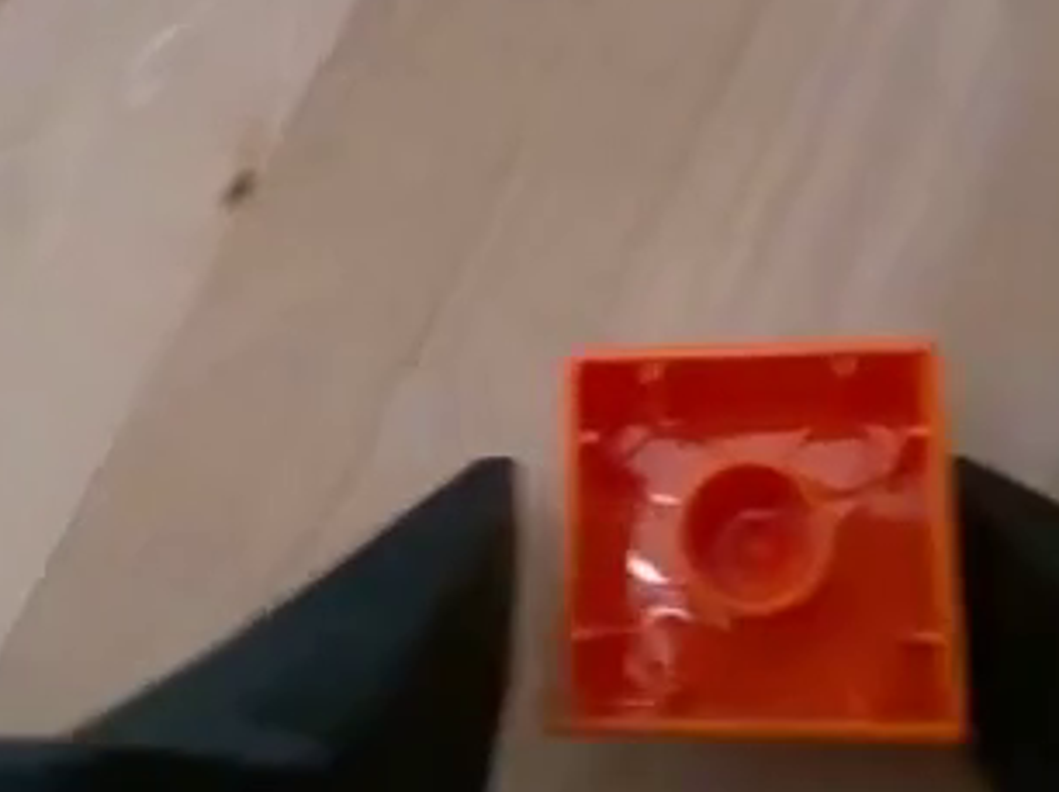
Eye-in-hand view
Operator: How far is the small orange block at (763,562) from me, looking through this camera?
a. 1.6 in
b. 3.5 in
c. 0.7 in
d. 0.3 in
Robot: b.
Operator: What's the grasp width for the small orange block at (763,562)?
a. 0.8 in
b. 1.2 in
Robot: b.
